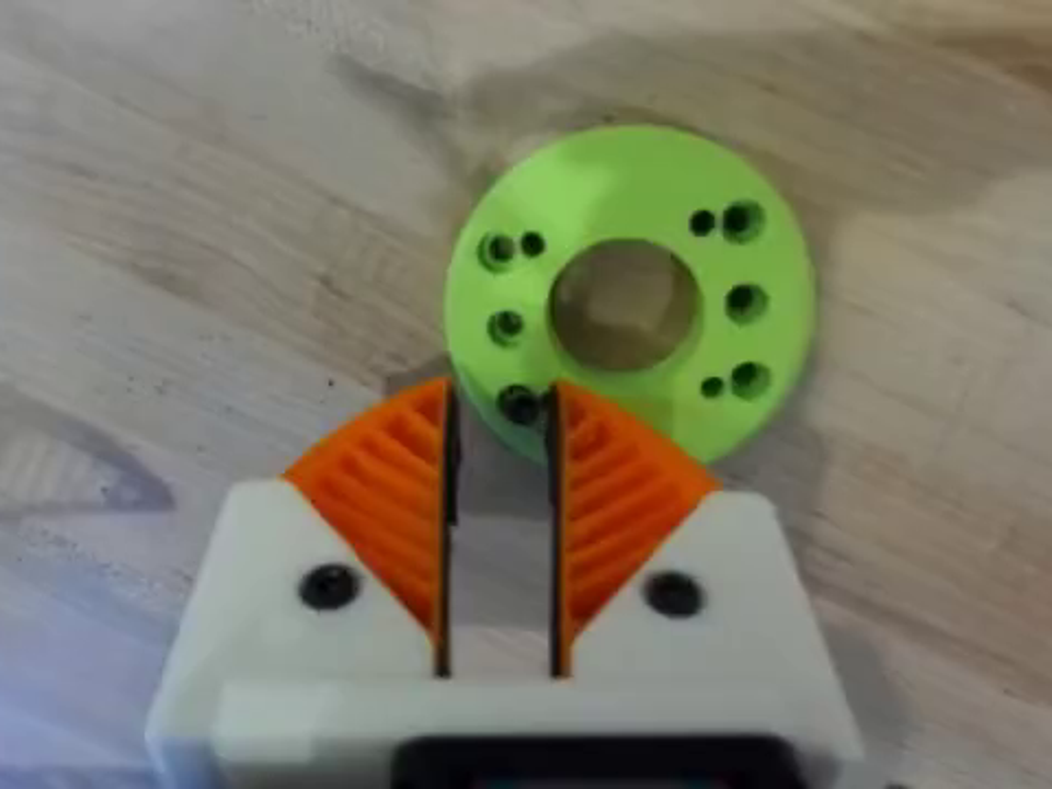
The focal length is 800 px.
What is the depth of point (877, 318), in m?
0.210
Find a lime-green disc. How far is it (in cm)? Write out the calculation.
Pixel: (654, 185)
Edge pixels: (446, 290), (816, 295)
Size in the image = sqrt((816 - 446)^2 + (295 - 290)^2) = 370 px
Actual size: about 9.0 cm
Depth = focal length * actual size / size in the image = 800 * 9.0 / 370 = 19.5 cm
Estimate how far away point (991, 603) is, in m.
0.224
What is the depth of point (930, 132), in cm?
19.9
